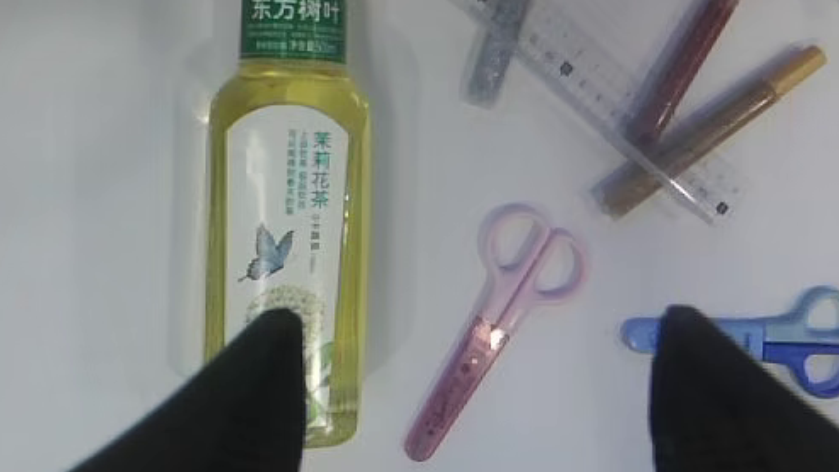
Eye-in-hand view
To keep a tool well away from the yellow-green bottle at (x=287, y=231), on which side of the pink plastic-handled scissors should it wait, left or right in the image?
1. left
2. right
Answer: 2. right
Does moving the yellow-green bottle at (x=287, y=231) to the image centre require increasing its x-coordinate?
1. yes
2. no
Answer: 1. yes
